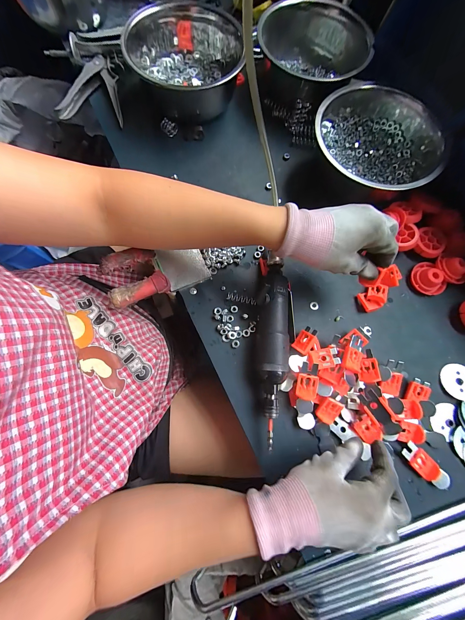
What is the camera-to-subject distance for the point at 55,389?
0.652ft

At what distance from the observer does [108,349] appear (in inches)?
11.88

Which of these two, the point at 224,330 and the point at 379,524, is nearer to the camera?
the point at 379,524

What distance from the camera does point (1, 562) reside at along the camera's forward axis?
141 millimetres

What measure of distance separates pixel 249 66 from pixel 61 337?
35.6 centimetres

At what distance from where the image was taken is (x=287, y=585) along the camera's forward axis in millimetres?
256

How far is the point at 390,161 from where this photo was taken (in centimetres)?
37.3

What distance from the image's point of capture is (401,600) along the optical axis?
25.7cm

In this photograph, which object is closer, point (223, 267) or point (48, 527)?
point (48, 527)

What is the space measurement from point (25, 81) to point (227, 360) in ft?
2.539

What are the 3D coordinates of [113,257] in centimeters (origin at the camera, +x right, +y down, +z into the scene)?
(-15.8, -7.0, 30.8)

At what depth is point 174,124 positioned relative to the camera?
39.2cm

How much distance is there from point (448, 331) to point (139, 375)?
43.6cm

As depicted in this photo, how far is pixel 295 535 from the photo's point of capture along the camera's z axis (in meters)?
0.207

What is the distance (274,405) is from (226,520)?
0.119 meters

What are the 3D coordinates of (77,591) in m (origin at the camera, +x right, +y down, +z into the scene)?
(-0.133, 0.242, 0.199)

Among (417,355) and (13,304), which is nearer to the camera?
(13,304)

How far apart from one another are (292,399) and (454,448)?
21.9 cm

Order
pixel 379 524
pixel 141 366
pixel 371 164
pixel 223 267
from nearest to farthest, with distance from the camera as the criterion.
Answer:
pixel 379 524
pixel 141 366
pixel 223 267
pixel 371 164

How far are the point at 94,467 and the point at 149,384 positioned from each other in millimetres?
102

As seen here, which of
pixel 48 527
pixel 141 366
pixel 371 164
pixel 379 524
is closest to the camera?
pixel 48 527

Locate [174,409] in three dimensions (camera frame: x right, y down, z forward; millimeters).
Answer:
(-97, 166, 387)

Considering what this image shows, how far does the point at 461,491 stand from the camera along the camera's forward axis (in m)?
0.286
